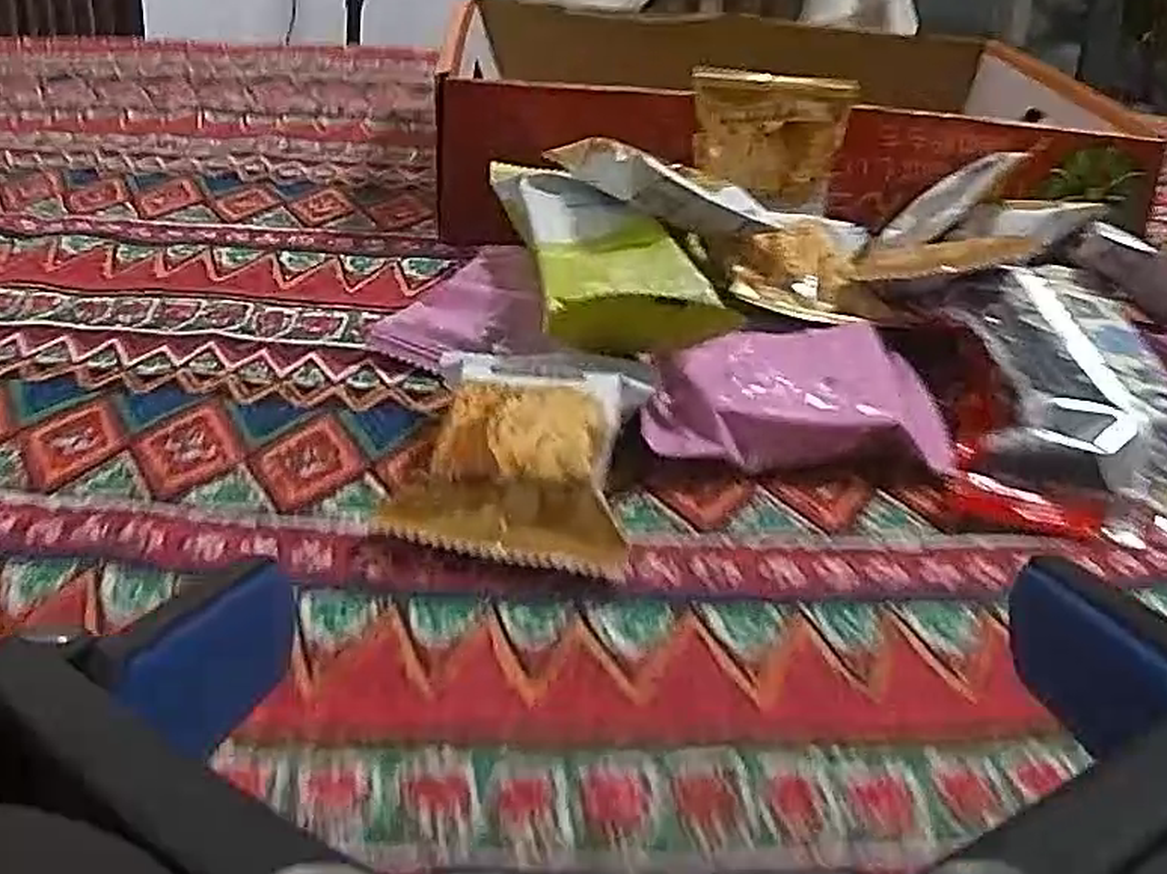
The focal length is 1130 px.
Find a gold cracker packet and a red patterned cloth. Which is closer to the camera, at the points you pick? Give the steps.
Gold cracker packet: pixel (768, 130), depth ≈ 42.9 cm
Red patterned cloth: pixel (30, 348), depth ≈ 32.9 cm
Depths: 32.9 < 42.9
Closer to the camera: red patterned cloth
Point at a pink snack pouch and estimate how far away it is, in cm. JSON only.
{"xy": [759, 403], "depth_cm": 31.2}
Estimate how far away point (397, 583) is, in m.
0.252
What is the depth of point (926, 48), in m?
0.666
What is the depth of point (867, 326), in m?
0.357
